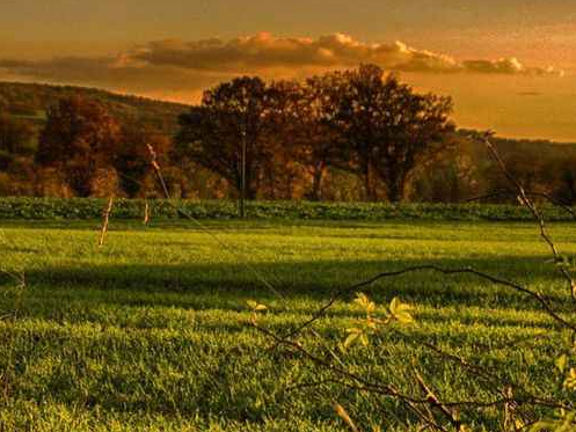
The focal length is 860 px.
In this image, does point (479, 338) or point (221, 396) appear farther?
point (479, 338)

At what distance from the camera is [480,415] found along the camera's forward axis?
18.7 feet

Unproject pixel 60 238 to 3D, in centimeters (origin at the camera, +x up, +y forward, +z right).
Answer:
(-52, 2054, -514)

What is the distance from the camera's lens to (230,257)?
16.1 m

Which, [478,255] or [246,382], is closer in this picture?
[246,382]

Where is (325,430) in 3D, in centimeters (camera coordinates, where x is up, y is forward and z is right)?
(-134, 536, 23)

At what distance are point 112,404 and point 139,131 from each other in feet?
198

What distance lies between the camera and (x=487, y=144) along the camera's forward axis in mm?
2122

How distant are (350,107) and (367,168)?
15.4 ft

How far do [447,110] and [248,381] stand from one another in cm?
5416

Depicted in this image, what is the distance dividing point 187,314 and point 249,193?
2021 inches

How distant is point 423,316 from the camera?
9.34 metres

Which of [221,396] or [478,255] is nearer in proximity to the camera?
[221,396]

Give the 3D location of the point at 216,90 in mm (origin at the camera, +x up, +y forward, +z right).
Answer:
(8802, 62032, -4944)

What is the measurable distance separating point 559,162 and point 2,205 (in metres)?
39.3

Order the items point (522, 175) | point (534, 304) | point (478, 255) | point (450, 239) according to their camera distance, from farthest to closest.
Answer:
point (522, 175) → point (450, 239) → point (478, 255) → point (534, 304)

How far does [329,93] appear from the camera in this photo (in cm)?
6169

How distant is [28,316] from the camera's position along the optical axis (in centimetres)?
954

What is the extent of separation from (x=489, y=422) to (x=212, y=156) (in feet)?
180

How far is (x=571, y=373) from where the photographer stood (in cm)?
176

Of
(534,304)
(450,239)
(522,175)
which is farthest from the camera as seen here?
(522,175)

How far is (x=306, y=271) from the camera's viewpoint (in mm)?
14079

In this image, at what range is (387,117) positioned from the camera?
2312 inches
